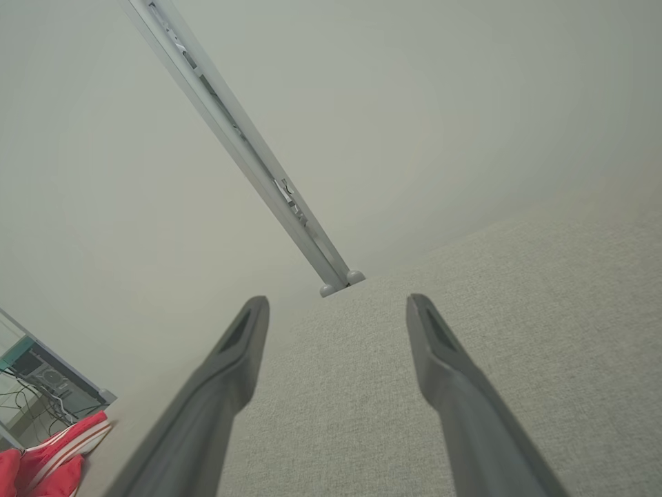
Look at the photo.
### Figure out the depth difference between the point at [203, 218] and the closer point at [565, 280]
The point at [203, 218] is farther by 0.497 meters.

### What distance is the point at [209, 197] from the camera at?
0.735 meters, roughly.

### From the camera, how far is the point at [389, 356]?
Depth: 0.291 meters.

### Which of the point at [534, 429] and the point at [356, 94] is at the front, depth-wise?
Going with the point at [534, 429].

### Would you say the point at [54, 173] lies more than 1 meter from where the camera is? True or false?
false

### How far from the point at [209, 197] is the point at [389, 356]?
0.577 meters or so.

